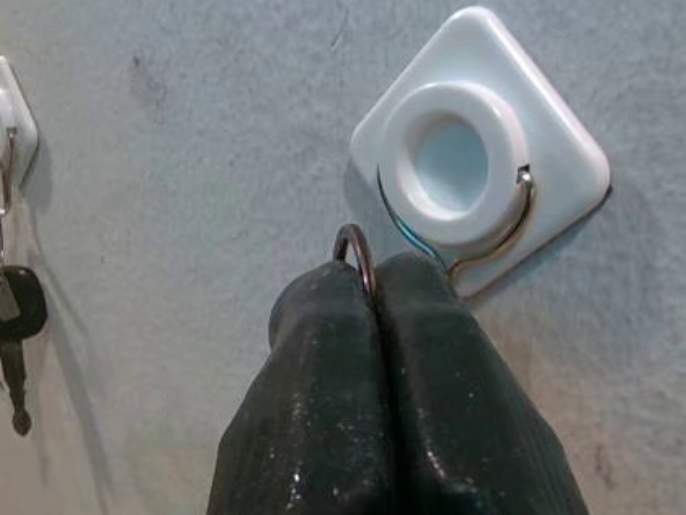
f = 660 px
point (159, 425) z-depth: 24.5cm
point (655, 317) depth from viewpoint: 11.1cm
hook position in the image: (479, 165)
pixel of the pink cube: pink cube not found
